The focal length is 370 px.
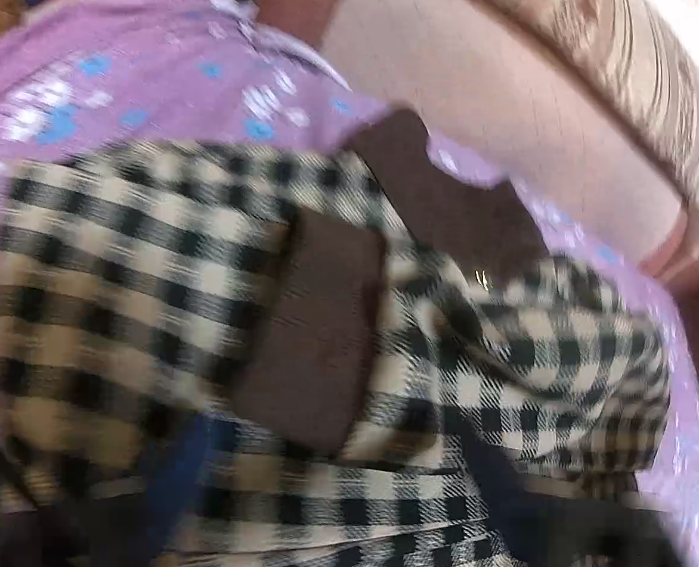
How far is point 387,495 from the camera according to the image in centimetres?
13.0

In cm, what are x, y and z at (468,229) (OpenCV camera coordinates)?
(8.0, -3.8, 23.8)

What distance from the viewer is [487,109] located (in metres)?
0.374

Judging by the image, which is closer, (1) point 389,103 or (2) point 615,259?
(1) point 389,103

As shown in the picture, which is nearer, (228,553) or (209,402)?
(228,553)

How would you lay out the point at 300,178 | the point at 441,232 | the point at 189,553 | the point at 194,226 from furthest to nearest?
the point at 441,232
the point at 300,178
the point at 194,226
the point at 189,553

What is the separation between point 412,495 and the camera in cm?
13.5

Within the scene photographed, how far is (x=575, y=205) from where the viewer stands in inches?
17.68

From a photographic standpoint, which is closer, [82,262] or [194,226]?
[82,262]

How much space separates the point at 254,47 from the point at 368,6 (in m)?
0.126

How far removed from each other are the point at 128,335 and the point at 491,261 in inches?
8.13

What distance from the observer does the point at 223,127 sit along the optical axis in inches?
8.68

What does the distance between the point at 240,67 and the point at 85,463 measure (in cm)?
31.7

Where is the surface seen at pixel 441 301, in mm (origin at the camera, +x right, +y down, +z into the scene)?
(41, 8, 161)

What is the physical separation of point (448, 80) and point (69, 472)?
0.444 m

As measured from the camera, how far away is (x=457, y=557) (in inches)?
5.14

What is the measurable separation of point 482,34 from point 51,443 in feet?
1.526

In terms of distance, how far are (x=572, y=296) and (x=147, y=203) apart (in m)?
0.272

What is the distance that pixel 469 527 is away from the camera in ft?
0.457

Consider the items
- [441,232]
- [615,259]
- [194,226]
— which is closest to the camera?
[194,226]

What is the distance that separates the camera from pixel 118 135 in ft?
0.580

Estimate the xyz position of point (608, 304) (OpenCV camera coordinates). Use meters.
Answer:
(0.218, 0.012, 0.254)

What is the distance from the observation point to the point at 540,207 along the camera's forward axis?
1.272 feet
